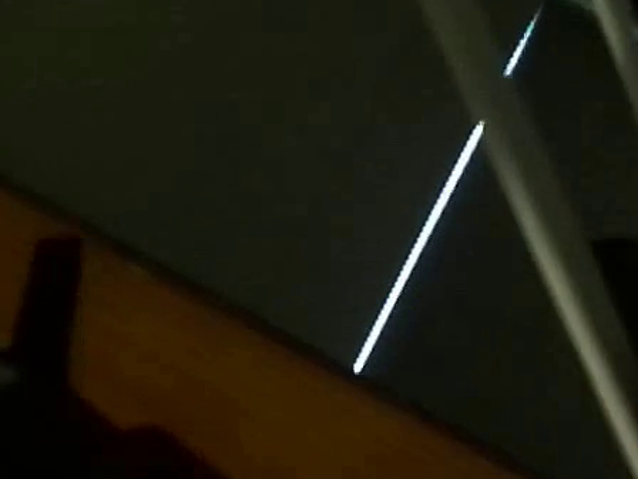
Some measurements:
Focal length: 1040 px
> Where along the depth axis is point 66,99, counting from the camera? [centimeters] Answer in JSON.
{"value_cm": 166.3}
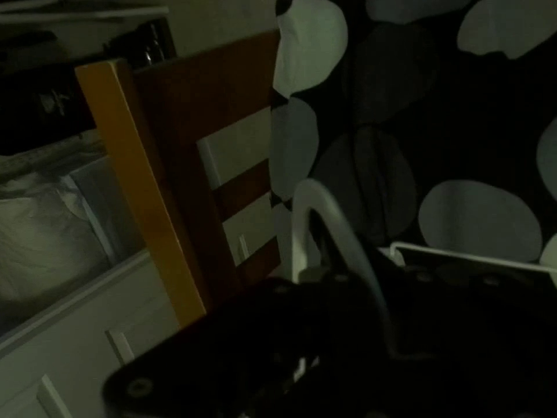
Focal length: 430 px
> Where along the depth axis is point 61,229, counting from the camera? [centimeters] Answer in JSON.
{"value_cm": 132.3}
